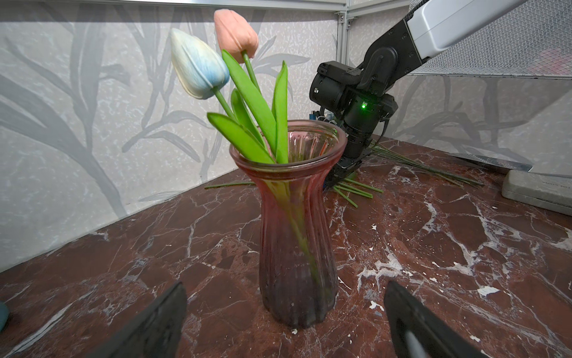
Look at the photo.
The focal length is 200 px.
> If the blue tulip at pixel (201,70) and the vase at pixel (296,271) are sorted by x with reverse=False, which ends up last, the vase at pixel (296,271) or the blue tulip at pixel (201,70)?
The vase
> If the image is given a quarter turn counterclockwise, would the vase at pixel (296,271) end up below or above the blue tulip at pixel (201,70)?
Above
